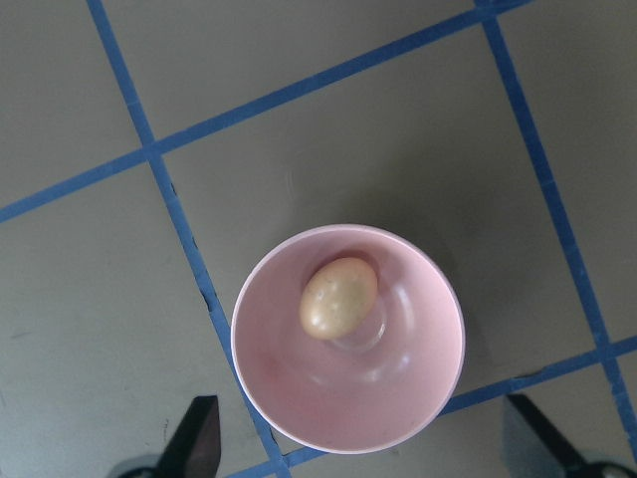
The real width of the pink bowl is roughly 13.5 cm.
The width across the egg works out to 5.8 cm.
